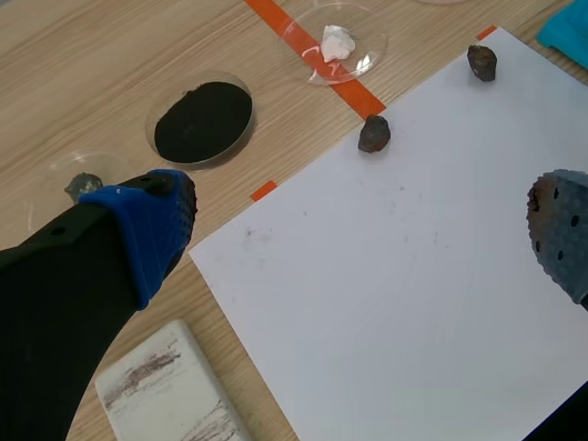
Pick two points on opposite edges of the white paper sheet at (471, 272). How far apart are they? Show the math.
Real size ~ 18.3 cm
Endpoints: (383, 151), (564, 399)
Apparent size = sqrt((564 - 383)**2 + (399 - 151)**2) = 307 px
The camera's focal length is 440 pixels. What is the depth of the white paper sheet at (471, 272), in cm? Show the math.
Depth = focal length * real size / apparent size = 440 * 18.3 / 307 = 26.2 cm
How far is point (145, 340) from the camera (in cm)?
28.0
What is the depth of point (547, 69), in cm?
32.4
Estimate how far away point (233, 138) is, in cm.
33.7
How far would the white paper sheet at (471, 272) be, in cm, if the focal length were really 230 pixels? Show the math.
Depth = focal length * real size / apparent size = 230 * 18.3 / 307 = 13.7 cm
